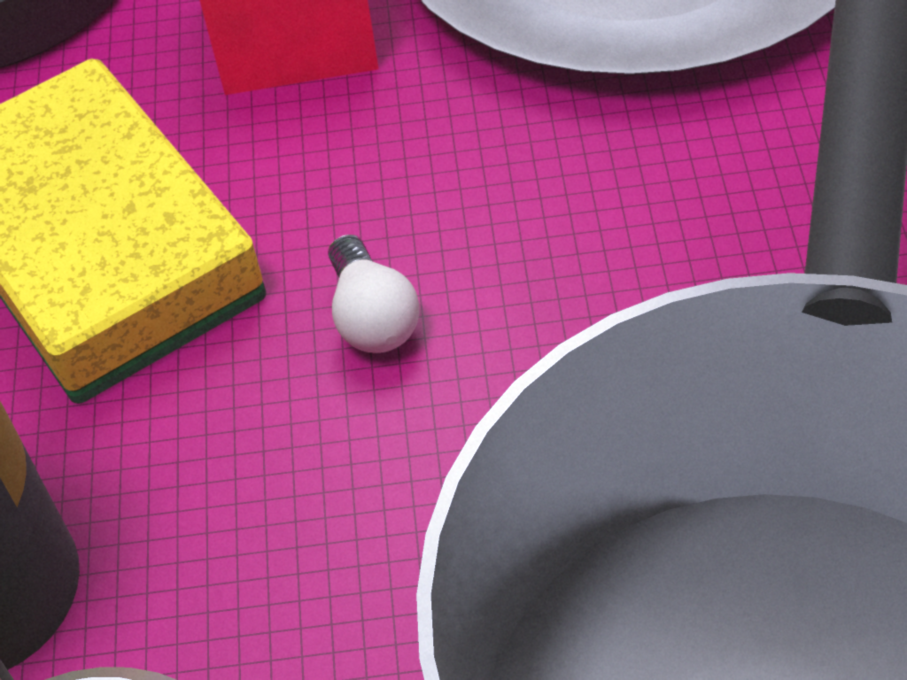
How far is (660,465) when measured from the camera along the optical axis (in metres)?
0.439

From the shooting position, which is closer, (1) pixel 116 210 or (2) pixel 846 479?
(2) pixel 846 479

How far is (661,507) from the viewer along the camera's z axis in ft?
1.496

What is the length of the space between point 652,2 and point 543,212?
0.102 meters

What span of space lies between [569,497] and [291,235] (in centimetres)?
15.8

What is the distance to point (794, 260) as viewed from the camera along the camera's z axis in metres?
0.513

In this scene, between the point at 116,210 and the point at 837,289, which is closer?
the point at 837,289

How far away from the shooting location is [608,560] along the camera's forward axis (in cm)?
45.0

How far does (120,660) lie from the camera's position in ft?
1.472

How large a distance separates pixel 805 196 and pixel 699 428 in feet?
0.427

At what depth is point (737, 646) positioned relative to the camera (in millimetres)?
432

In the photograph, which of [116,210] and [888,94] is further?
[116,210]

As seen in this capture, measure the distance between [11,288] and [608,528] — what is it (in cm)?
19.4

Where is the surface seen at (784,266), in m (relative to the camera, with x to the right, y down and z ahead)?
(0.103, -0.023, 0.512)

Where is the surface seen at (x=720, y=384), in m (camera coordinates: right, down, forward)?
(0.068, 0.011, 0.418)

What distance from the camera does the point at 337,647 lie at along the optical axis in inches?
17.54

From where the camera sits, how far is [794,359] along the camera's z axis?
41.0 centimetres
